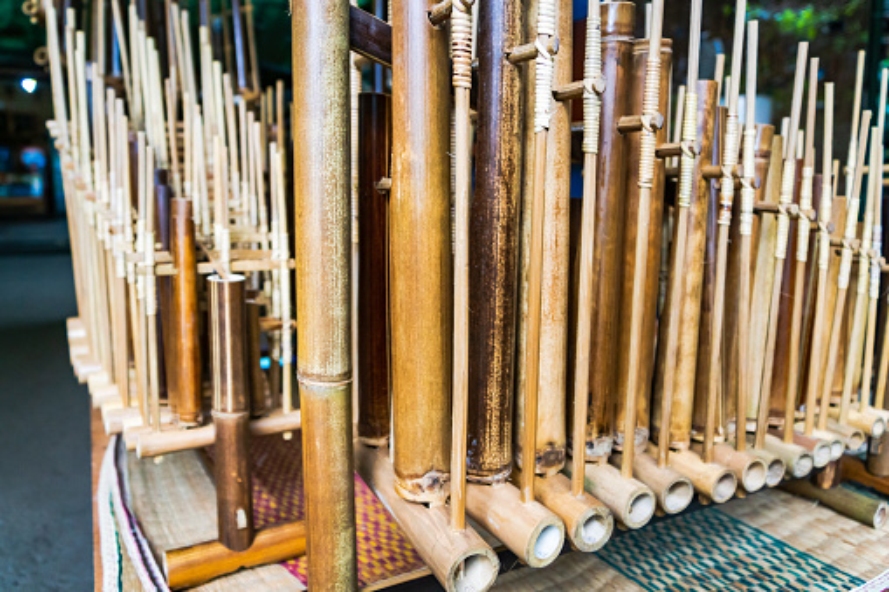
I'm curious how long the dark brown bamboo tube at column 654, row 241 is. (in inches) Tell me briefly.
13.4 inches or so.

